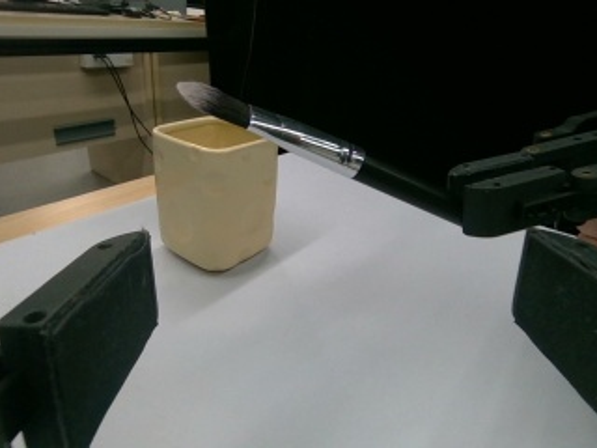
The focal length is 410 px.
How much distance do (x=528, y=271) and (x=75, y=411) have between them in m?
0.092

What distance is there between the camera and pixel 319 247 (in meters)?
0.390

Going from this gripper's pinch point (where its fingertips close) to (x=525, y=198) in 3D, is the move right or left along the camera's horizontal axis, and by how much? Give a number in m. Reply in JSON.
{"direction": "right", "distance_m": 0.082}

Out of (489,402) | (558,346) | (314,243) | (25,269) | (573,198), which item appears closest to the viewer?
(558,346)

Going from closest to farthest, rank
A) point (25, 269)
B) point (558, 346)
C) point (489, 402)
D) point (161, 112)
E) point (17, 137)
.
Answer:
point (558, 346)
point (489, 402)
point (25, 269)
point (17, 137)
point (161, 112)

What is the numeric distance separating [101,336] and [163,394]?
186 millimetres

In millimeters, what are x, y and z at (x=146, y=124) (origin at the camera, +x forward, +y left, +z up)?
(1540, 584, 383)

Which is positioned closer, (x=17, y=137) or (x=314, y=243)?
(x=314, y=243)

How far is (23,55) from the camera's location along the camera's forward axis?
3.045ft

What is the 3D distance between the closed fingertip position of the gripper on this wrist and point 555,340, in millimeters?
57

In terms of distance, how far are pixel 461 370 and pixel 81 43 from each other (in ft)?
3.744

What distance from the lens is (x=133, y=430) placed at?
0.211 m

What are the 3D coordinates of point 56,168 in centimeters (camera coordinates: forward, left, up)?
(200.7, 121.8, 27.8)

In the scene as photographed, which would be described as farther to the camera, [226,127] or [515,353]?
[226,127]

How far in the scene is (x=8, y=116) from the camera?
1203mm

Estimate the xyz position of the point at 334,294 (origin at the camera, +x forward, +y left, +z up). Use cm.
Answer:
(32.7, -2.9, -5.6)

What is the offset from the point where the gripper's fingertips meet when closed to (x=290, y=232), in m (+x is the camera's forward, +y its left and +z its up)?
(0.298, 0.016, -0.001)

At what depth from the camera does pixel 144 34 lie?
115.7 cm

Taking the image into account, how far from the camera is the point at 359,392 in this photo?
244mm

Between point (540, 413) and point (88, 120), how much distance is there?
59.45 inches

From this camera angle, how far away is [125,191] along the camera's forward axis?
496 mm

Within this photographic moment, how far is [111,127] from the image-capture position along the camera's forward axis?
1.447 meters

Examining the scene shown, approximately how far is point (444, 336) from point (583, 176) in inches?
6.60

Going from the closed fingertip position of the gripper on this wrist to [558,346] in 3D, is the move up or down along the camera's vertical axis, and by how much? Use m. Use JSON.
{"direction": "down", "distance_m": 0.017}

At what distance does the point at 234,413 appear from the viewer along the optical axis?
8.87 inches

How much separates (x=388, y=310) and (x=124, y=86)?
1412 mm

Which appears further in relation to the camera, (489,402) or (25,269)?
(25,269)
